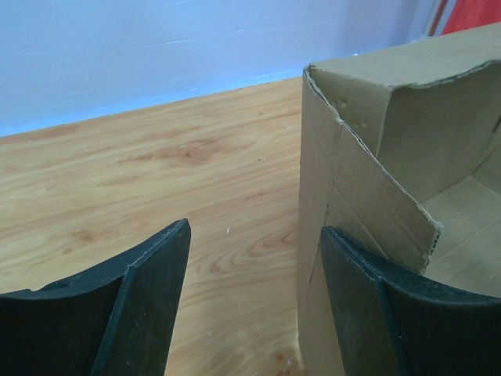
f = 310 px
The paper box at (401, 197), left of the hand or right of it? -> Right
distance from camera to the paper box at (401, 197)? Round it. Write numbers in words. -> Ten centimetres
